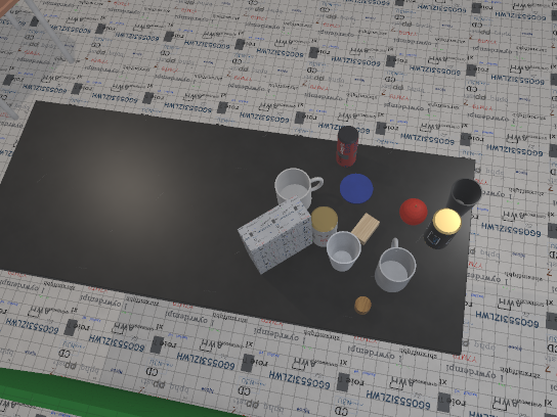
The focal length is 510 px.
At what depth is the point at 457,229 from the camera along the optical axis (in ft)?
3.804

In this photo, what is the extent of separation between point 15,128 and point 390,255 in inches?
76.61

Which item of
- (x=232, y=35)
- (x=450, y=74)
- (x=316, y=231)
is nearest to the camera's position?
(x=316, y=231)

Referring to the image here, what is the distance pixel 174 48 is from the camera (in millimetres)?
2470

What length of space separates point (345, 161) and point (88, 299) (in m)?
1.260

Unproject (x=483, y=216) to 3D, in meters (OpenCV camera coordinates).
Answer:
(0.826, 0.031, 2.027)

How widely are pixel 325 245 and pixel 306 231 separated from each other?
110 millimetres

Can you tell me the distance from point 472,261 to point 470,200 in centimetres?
77.6

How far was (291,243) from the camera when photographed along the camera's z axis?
47.54 inches

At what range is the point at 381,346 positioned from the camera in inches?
73.47

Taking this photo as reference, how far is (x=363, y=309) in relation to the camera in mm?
1194

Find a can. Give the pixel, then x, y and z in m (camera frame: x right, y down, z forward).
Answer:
(347, 145), at (0.173, -0.157, 1.263)

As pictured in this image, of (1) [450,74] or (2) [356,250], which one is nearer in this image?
(2) [356,250]

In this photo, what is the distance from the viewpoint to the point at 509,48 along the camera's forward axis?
2.320 m

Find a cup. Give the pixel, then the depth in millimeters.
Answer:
[465,195], 1282 millimeters

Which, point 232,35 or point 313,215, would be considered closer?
point 313,215

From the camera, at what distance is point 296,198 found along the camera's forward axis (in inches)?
44.94

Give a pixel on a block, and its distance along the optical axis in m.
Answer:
[366,228], 1.278 m

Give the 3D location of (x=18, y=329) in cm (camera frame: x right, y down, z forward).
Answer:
(-103.0, 48.2, 200.0)

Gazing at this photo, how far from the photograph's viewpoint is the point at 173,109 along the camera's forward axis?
7.666 ft
